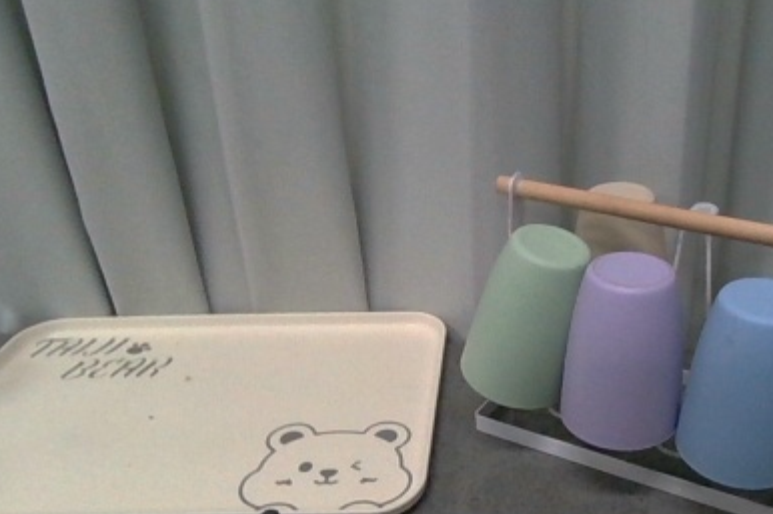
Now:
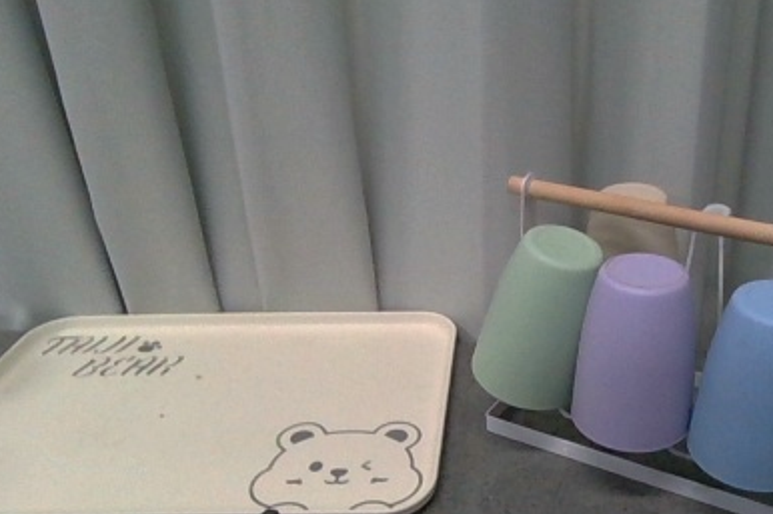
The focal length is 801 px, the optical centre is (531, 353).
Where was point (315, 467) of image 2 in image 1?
[304, 467]
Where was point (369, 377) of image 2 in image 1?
[359, 377]
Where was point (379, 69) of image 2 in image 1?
[367, 69]
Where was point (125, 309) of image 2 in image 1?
[114, 311]
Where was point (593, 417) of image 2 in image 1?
[582, 415]
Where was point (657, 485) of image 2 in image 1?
[646, 482]
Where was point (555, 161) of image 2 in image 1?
[543, 161]
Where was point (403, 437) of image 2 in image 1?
[393, 436]
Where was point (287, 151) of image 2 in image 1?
[275, 151]
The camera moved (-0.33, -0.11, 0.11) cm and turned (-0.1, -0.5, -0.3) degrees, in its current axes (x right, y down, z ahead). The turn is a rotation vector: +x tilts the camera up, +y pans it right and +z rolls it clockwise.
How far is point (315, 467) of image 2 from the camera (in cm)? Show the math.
In image 1: (304, 467)
Lens distortion: small
With the camera's turn undone = (304, 467) rotated by (0.1, 0.5, 0.3) degrees = (311, 464)
Parallax in x = 311 − 315 = -4 px, too small to triangulate
Estimated depth ≈ 56.1 cm
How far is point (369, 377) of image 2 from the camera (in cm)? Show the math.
In image 1: (359, 377)
Lens distortion: small
With the camera's turn undone = (359, 377) rotated by (0.1, 0.5, 0.3) degrees = (366, 375)
Parallax in x = 366 − 369 = -3 px, too small to triangulate
Estimated depth ≈ 66.3 cm
